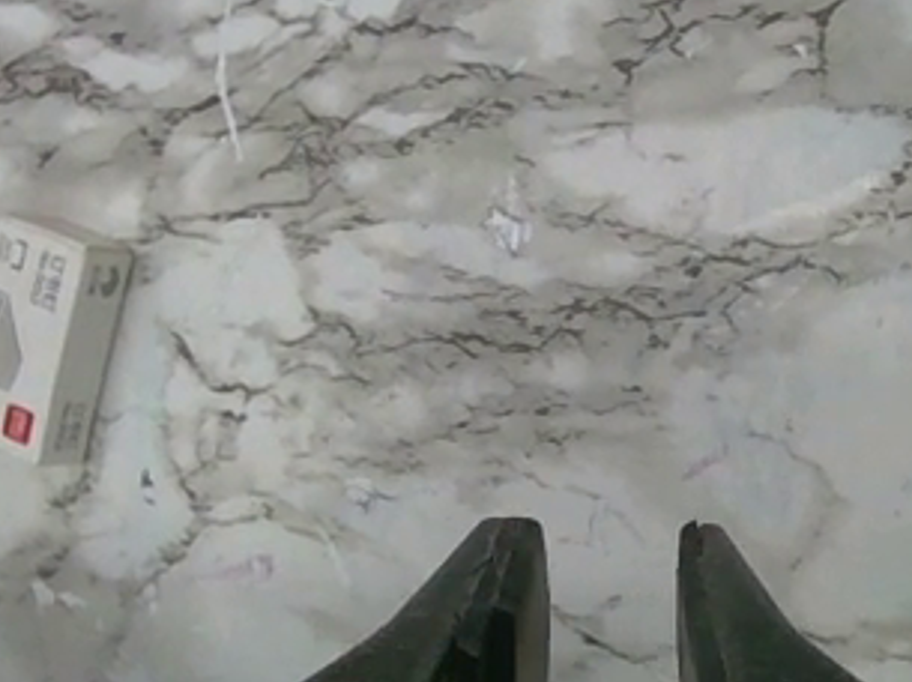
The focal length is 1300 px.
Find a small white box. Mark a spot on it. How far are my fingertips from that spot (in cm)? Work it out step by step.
Where the fingertips would meet: at (606, 550), depth: about 14.9 cm
Small white box: at (52, 300), depth: about 30.3 cm
Forward = object depth - fingertip depth = 30.3 - 14.9 = 15.4 cm
Right of the fingertips: about -13.5 cm
Down from the fingertips: about -3.9 cm
Distance = sqrt(forward^2 + right^2 + down^2) = sqrt(15.4^2 + (-13.5)^2 + (-3.9)^2) = 20.8 cm
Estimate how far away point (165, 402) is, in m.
0.31
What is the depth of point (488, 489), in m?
0.28
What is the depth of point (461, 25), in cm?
27.9
